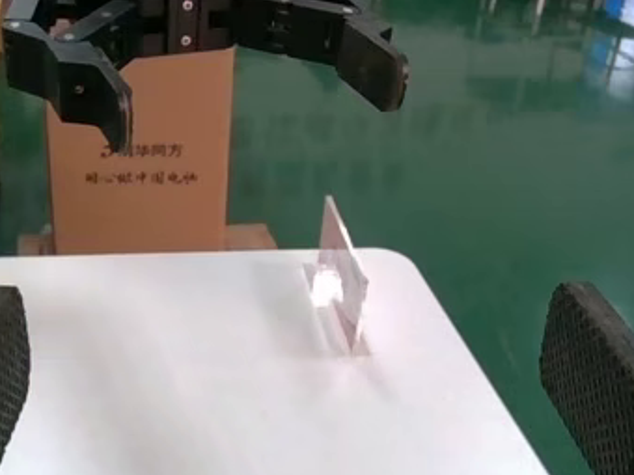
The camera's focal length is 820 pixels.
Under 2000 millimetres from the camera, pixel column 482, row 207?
No
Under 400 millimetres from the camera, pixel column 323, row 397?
No
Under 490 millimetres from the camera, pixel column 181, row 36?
Yes
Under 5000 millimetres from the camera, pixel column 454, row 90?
Yes
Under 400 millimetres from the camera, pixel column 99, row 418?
No
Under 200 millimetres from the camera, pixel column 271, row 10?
No
